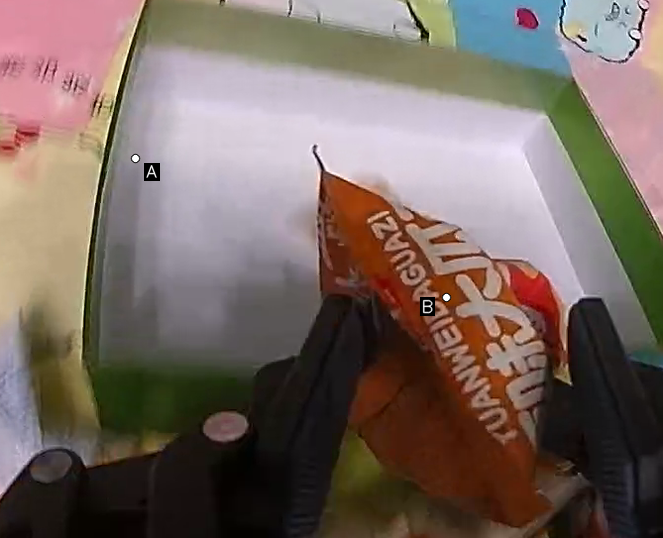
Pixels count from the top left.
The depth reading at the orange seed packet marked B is 115 millimeters.
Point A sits 304 millimeters from the camera.
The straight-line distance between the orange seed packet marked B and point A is 235 millimeters.
